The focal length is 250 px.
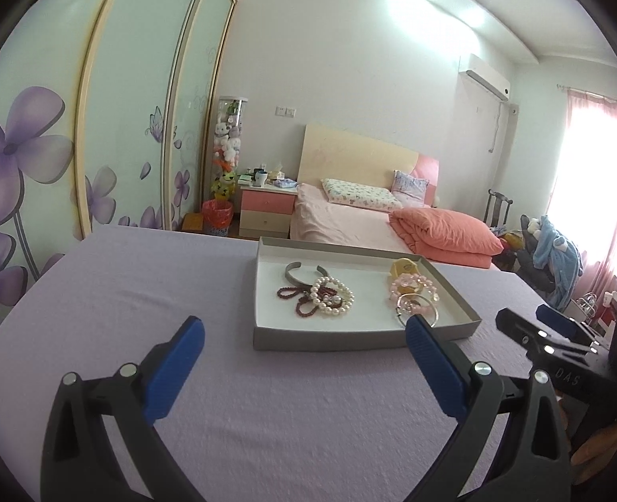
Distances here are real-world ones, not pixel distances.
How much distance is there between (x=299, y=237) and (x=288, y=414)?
1.470 metres

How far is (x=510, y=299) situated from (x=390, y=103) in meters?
2.244

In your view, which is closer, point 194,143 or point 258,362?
point 258,362

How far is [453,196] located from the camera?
2.562m

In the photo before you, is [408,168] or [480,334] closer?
[480,334]

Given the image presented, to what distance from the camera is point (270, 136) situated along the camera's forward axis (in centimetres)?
203.3

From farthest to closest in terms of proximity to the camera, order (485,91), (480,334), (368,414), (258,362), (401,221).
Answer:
(485,91)
(401,221)
(480,334)
(258,362)
(368,414)

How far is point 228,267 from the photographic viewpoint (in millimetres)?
364

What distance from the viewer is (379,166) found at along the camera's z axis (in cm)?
222.0

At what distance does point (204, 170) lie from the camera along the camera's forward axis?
2.082 meters

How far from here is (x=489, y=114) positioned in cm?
210.4

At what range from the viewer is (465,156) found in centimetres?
234.6

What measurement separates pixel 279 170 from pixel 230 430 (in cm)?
204.7

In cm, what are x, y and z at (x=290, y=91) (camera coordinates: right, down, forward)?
(-15.7, -142.8, 186.4)

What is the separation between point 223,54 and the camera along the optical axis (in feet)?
5.188

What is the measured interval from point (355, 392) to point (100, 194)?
1.011 m

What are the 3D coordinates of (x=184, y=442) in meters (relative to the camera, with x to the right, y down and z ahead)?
(-0.098, 0.152, 0.131)

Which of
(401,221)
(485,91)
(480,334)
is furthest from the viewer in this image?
(485,91)

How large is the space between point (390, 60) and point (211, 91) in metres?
1.741

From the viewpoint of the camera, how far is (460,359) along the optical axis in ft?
0.230

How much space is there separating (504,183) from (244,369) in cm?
354.7

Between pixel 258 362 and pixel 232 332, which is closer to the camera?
pixel 258 362

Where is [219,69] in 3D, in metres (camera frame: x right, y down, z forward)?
(-0.798, -1.637, 1.647)
